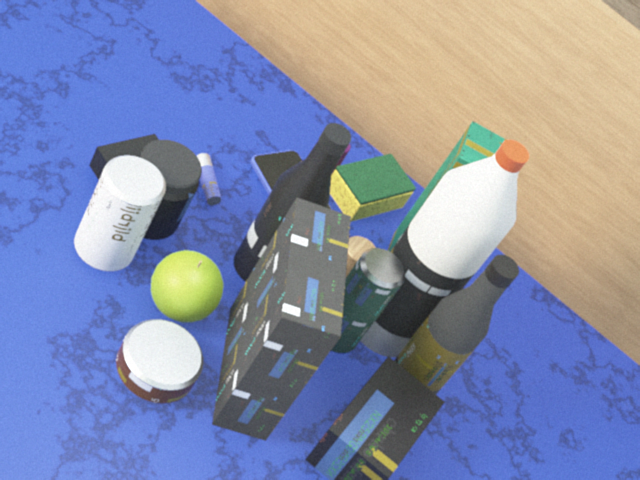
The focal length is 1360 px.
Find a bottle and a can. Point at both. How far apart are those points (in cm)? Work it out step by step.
Bottle: at (456, 326), depth ≈ 139.9 cm
Can: at (119, 213), depth ≈ 137.9 cm
Gap across the image ≈ 36.4 cm
Depth gap = 139.9 - 137.9 = 2.0 cm
Straight-line distance = √(gap across the image² + depth gap²) = √(36.4² + 2.0²) = 36.5 cm
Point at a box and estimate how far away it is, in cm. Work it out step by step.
Location: (376, 427)
Edge pixels: (346, 408), (405, 455)
Size in pixels = √((405 - 346)² + (455 - 408)²) = 75 px
Physical size ≈ 7.7 cm
Depth = focal length × physical size / size in pixels = 1360 × 7.7 / 75 = 139.6 cm
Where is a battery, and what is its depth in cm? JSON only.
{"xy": [209, 181], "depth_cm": 157.2}
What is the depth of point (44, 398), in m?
1.328
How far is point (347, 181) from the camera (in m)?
1.632
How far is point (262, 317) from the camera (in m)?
1.324
